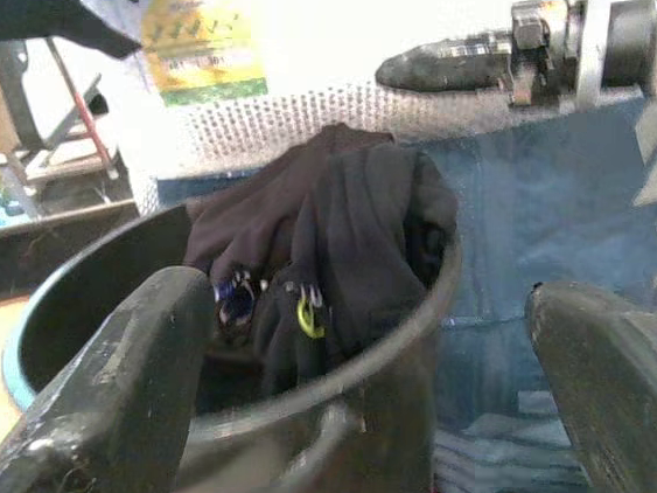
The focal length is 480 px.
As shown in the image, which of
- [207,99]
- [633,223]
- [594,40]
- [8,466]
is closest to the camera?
[8,466]

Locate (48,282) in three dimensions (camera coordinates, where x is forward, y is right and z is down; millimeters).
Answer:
(334, -203, 26)

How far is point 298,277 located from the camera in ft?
0.978

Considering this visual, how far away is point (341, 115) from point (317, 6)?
9.1cm

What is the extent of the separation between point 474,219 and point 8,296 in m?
0.587

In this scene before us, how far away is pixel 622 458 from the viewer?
70 mm

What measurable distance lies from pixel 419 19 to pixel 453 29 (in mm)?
29

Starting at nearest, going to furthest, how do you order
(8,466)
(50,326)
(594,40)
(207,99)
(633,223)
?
(8,466) → (594,40) → (50,326) → (207,99) → (633,223)

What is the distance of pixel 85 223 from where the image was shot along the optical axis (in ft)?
1.837

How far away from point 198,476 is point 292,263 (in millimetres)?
133

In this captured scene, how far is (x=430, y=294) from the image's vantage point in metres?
0.255

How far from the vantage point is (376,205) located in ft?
0.936

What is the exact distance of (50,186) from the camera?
675mm

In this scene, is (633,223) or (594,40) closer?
(594,40)

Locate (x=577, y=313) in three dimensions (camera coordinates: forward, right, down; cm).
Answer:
(8.4, 4.5, 1.2)

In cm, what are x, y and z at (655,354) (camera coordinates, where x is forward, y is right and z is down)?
(6.6, 4.7, 1.5)

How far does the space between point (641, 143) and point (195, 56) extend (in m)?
0.451

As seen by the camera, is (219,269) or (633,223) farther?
(633,223)

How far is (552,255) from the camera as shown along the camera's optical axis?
0.500 meters

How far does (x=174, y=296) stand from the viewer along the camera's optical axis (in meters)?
0.083

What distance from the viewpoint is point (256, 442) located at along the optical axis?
0.692 ft

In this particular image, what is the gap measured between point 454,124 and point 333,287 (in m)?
0.213
